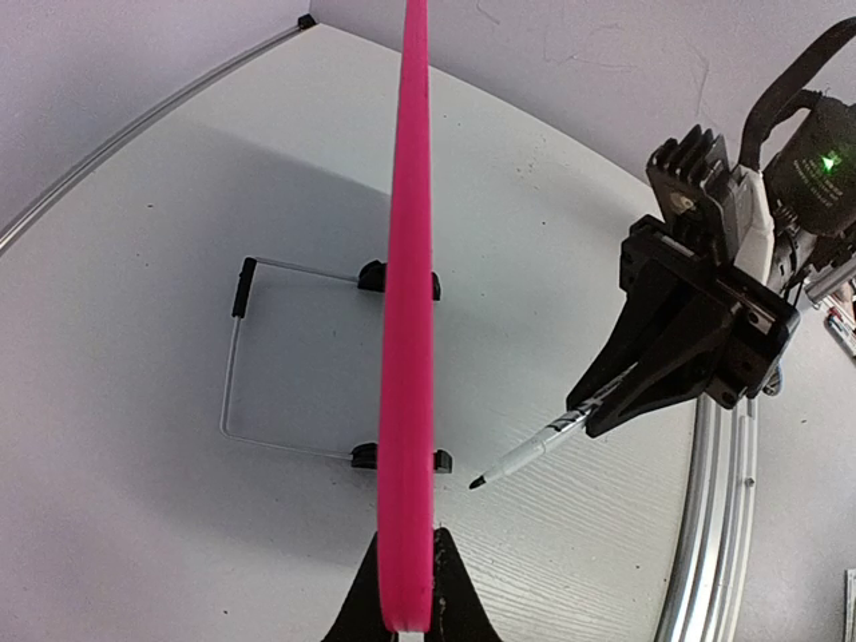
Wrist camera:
What's the left-right separation from the fingertips to the marker at (569,424)? Answer in a sentence.
=> The arm's lateral step to align the jaws with the marker at (569,424) is 6.5 centimetres to the right.
What's the depth to the marker at (569,424)? Answer in a sentence.
=> In this image, the depth of the marker at (569,424) is roughly 18.6 centimetres.
